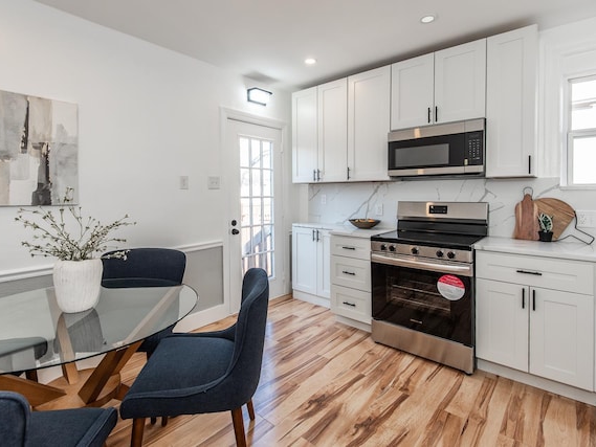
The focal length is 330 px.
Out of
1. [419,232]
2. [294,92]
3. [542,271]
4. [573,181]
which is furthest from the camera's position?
[294,92]

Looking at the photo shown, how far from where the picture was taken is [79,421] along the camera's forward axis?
3.65ft

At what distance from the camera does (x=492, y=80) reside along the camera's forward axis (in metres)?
2.56

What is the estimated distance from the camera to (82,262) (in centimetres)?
155

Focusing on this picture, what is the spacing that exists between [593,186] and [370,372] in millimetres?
2097

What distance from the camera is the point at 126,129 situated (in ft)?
8.60

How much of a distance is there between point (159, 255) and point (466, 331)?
225cm

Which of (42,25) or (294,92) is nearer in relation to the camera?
(42,25)

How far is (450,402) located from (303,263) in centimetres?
214

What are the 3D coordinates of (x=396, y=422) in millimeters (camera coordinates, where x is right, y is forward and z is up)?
(563, 1909, -1139)

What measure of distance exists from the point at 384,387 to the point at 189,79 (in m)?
3.03

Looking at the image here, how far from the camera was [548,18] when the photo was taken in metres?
2.44

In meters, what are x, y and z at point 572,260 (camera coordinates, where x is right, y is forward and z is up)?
(1.67, 2.05, -0.22)

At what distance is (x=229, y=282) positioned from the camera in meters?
3.49

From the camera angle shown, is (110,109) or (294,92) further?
(294,92)

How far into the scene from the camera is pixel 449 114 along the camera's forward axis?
277 cm

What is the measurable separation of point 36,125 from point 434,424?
307 cm

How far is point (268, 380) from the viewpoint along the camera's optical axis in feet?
7.60

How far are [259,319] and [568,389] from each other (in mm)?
2117

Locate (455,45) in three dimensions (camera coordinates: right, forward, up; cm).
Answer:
(135, 287, 153)

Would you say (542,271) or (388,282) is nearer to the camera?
(542,271)

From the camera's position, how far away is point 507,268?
227 centimetres

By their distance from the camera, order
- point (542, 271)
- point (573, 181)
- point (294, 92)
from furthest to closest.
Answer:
point (294, 92), point (573, 181), point (542, 271)
